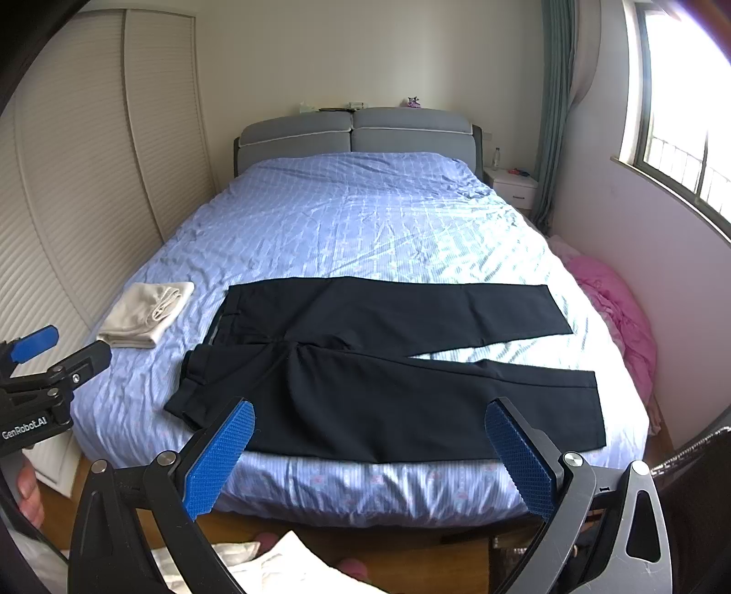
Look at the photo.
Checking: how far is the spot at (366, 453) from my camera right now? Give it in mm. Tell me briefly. The spot at (366, 453) is at a depth of 428mm.
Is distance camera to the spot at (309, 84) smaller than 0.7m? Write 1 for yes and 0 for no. 0
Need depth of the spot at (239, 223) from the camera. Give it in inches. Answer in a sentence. From where the picture was taken, the spot at (239, 223) is about 41.5in away.
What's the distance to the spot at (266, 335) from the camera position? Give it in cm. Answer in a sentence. The range from the camera to the spot at (266, 335) is 59.4cm.
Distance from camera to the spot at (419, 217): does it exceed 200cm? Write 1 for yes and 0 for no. 0
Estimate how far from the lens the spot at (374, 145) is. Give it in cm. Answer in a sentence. The range from the camera to the spot at (374, 145) is 164.2cm.
